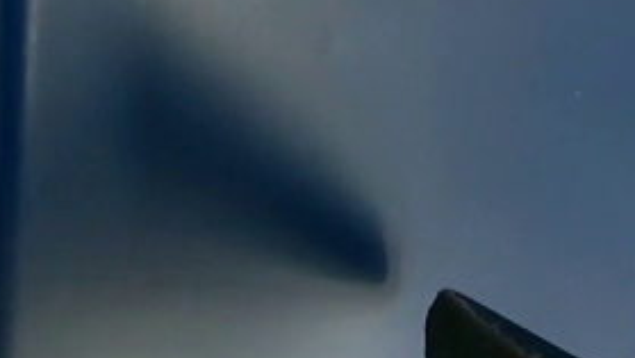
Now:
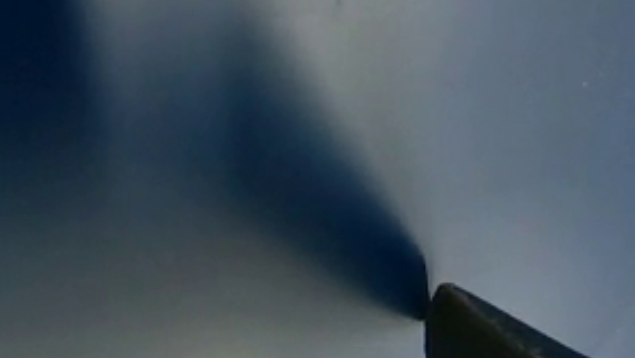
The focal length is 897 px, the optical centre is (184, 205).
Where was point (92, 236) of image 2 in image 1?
[194, 234]
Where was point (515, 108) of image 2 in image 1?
[531, 120]
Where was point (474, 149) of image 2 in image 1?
[496, 155]
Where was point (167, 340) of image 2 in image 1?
[233, 333]
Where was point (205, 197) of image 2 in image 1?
[292, 197]
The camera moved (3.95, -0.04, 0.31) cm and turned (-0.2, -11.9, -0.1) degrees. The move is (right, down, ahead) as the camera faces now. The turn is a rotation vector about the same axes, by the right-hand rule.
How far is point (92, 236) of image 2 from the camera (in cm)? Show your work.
Same point in image 1: (194, 234)
Lens distortion: small
With the camera's turn undone = (194, 234) rotated by (0.2, 11.9, 0.1) degrees = (383, 232)
Shift in x = 383 - 92 = 291 px
Pixels from centre = 383 - 184 = 199 px
Depth = (focal length × move right - pixels from centre × move ahead) / shift = (897 × 3.95 - 199 × 0.31) / 291 = (3543.15 - 61.69) / 291 = 3481.46 / 291 = 12.0 cm
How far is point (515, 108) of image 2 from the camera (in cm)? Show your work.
Same point in image 1: (531, 120)
Lens distortion: small
With the camera's turn undone = (531, 120) rotated by (0.2, 11.9, 0.1) degrees = (768, 108)
Shift in x = 768 - 515 = 253 px
Pixels from centre = 768 - 184 = 584 px
Depth = (focal length × move right - pixels from centre × move ahead) / shift = (897 × 3.95 - 584 × 0.31) / 253 = (3543.15 - 181.04) / 253 = 3362.11 / 253 = 13.3 cm
